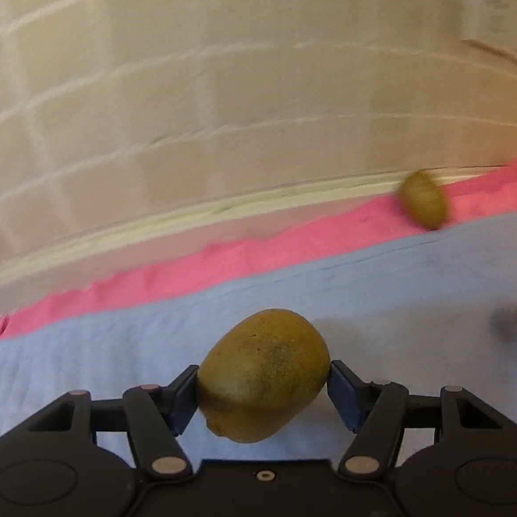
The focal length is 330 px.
[INFO] width across the brown-green speckled kiwi: 62 millimetres
[INFO] distance camera to the brown-green speckled kiwi: 123 millimetres
